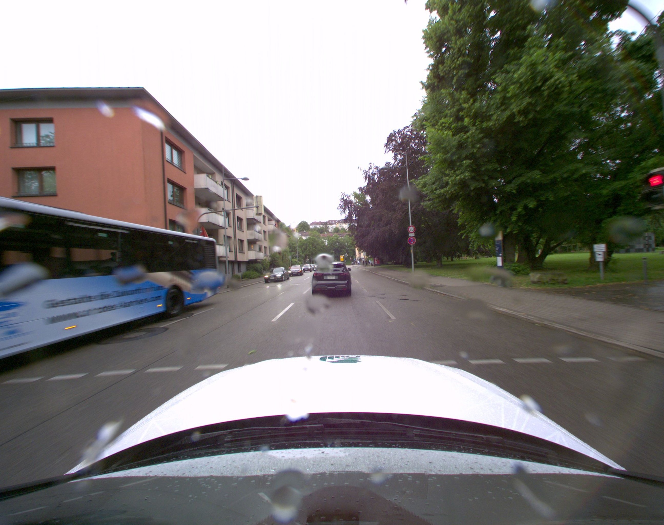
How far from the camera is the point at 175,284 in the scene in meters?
8.42

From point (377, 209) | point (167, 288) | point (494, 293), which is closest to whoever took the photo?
point (167, 288)

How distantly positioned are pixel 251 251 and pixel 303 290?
21700mm

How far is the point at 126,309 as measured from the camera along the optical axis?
21.2ft

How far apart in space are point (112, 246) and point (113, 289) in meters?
3.32

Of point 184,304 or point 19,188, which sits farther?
point 19,188

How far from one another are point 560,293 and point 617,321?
3.85m

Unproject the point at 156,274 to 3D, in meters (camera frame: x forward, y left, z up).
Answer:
(7.64, 5.54, -0.41)

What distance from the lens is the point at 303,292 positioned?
12.9 m

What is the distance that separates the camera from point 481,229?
48.8 ft

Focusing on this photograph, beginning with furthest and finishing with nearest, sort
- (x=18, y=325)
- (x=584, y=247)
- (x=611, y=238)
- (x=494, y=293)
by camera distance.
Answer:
(x=584, y=247) → (x=611, y=238) → (x=494, y=293) → (x=18, y=325)

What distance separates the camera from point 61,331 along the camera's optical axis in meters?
4.94

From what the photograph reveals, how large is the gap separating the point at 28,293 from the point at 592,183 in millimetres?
20187

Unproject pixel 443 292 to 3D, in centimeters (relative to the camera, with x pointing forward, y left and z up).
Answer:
(1136, -488, -142)

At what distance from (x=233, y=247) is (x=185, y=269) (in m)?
19.0

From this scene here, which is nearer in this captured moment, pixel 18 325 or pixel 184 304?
pixel 18 325

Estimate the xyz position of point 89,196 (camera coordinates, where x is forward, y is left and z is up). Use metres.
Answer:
(14.33, 14.25, 3.65)

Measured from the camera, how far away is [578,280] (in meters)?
10.6

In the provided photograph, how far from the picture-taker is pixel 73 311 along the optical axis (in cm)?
517

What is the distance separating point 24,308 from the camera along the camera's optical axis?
173 inches

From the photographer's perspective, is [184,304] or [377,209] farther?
[377,209]

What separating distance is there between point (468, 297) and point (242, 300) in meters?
9.54

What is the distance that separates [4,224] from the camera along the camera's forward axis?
171 inches
